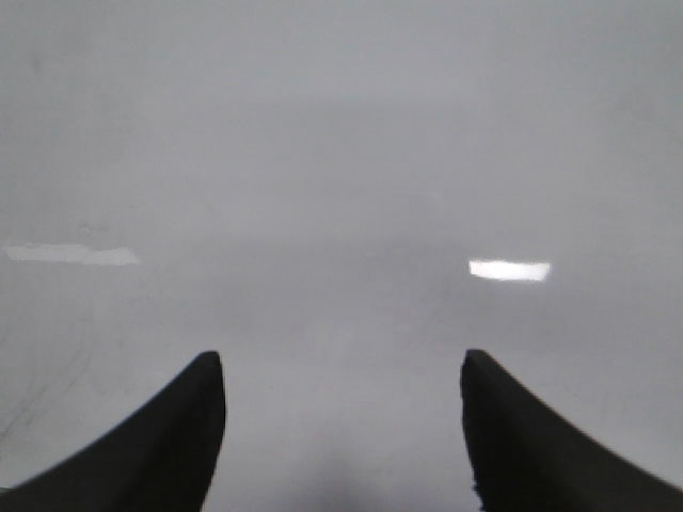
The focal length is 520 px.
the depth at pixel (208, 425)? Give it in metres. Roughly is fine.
Depth: 0.10 m.
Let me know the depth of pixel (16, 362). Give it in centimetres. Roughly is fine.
Looks like 26 cm.
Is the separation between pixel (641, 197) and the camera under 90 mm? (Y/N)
N
